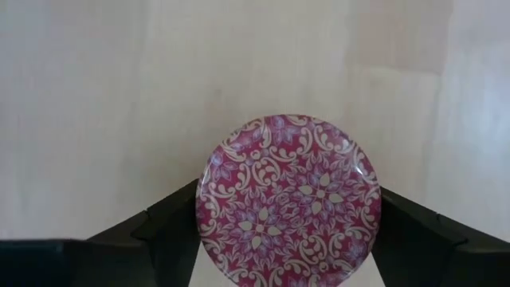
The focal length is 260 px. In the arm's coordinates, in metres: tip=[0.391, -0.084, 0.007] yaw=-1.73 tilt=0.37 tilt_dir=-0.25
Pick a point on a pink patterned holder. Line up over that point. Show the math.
Pink patterned holder: pixel (288, 198)
Where the gripper would land: (281, 191)
Gap right in the picture ~ -0.001 m
Gap up in the picture ~ 0.002 m
Picture right, in the arm's axes = (cos(yaw), sin(yaw)) = (cos(-1.73), sin(-1.73)) = (-0.159, -0.987)
Picture up, in the arm's axes = (-sin(yaw), cos(yaw)) = (0.987, -0.159)
Move = gap right * picture right + gap up * picture up = -0.001 * (-0.159, -0.987) + 0.002 * (0.987, -0.159) = (0.002, 0.001) m
Goal = tip + move = (0.391, -0.084) + (0.002, 0.001) = (0.393, -0.083) m
Length of the move = sqrt(0.002**2 + 0.001**2) = 0.002 m
Lined up to begin with (within 0.02 m)? 0.002 < 0.02, so yes
